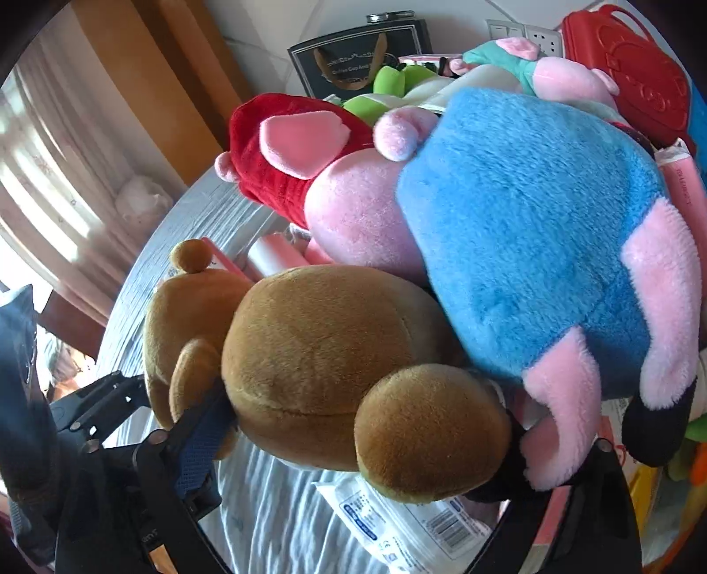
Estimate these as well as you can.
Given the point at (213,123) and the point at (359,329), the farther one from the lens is the point at (213,123).
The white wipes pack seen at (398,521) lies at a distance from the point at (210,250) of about 7.3 in.
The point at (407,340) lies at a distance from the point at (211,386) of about 2.9 in.
